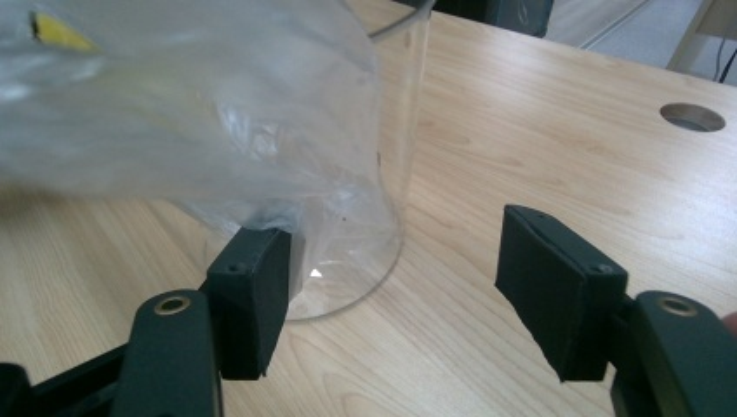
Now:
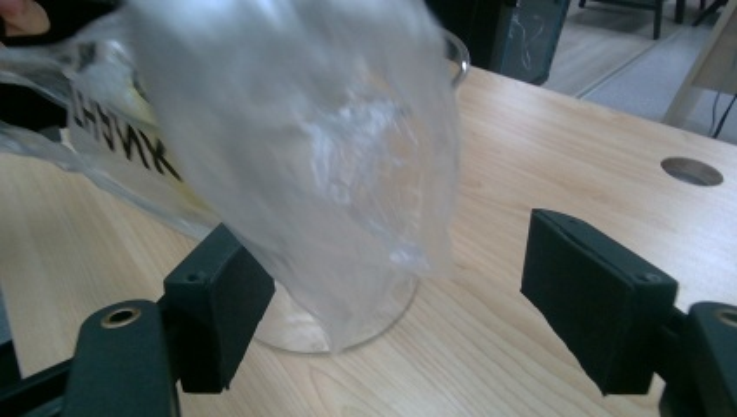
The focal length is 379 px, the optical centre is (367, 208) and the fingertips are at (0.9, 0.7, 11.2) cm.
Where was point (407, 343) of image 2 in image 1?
[391, 306]
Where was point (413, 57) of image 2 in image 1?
out of view
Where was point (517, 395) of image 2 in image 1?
[503, 353]
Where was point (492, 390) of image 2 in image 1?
[478, 349]
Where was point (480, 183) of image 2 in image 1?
[468, 139]
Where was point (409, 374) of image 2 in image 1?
[393, 338]
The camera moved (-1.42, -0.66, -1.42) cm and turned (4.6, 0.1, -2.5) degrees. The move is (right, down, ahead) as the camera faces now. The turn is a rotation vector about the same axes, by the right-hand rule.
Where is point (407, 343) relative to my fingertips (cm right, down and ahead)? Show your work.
In image 1: (391, 306)
Lens distortion: small
Corrected for the turn = (391, 306) rotated by (-4.6, -0.1, 2.5) degrees = (386, 340)
Parallax in x = 386 − 407 = -21 px
Pixels from centre = 386 − 367 = 19 px
Depth = (focal length × move right − pixels from centre × move ahead) / parallax = (379 × (-1.42) − 19 × (-1.42)) / (-21) = (-538.18 − (-26.98)) / (-21) = -511.2 / (-21) = 24.3 cm
Right of the camera = (x − centre x) × depth / focal length = (407 − 367) × 24.3 / 379 = 2.6 cm
Down from the camera = (y − centre y) × depth / focal length = (343 − 208) × 24.3 / 379 = 8.7 cm
Offset = (right, down, depth) − fingertips = (2.6, 8.7, 24.3) − (0.9, 0.7, 11.2) = (1.7, 8.0, 13.1) cm
Between the fingers? no
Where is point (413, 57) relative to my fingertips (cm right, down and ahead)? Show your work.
In image 1: out of view, so can't triangulate
Estimated depth ≈ 9.8 cm
Right of the camera = (x − centre x) × depth / focal length = (413 − 367) × 9.8 / 379 = 1.2 cm
Down from the camera = (y − centre y) × depth / focal length = (57 − 208) × 9.8 / 379 = -3.9 cm
Offset = (right, down, depth) − fingertips = (1.2, -3.9, 9.8) − (0.9, 0.7, 11.2) = (0.3, -4.6, -1.4) cm
Between the fingers? no
